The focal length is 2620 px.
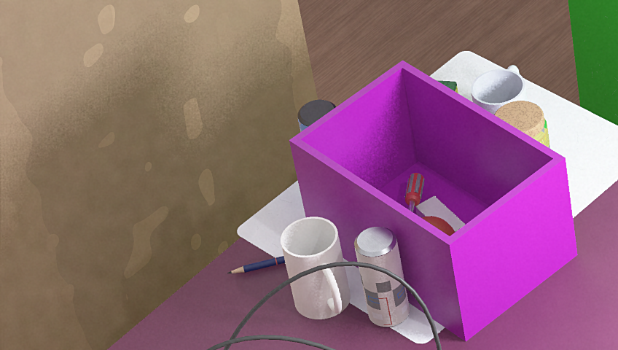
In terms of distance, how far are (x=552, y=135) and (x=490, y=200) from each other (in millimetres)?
159

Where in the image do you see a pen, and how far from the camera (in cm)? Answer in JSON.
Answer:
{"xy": [259, 265], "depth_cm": 342.9}

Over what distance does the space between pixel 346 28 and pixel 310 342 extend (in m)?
2.093

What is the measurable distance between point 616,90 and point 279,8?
519mm

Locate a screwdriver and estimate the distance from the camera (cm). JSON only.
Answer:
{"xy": [414, 190], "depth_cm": 344.4}

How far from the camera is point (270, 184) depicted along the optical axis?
407.4 centimetres

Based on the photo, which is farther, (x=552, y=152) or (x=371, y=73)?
(x=371, y=73)

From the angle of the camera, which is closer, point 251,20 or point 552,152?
point 552,152

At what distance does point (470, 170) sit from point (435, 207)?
0.066 meters

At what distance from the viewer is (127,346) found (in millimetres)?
3369

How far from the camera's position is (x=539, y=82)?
4.829 meters

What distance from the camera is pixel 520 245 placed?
326.8 cm

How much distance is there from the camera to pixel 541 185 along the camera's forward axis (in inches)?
127.57

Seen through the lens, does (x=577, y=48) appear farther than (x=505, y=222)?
Yes

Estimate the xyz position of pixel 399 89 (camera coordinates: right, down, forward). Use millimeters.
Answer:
(119, -113, 3442)

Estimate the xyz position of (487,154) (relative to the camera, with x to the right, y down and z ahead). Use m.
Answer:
(0.231, -0.027, 3.376)

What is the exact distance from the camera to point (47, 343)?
382.9 centimetres

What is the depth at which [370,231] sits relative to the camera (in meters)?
3.259

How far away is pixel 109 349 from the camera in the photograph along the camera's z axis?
11.055ft
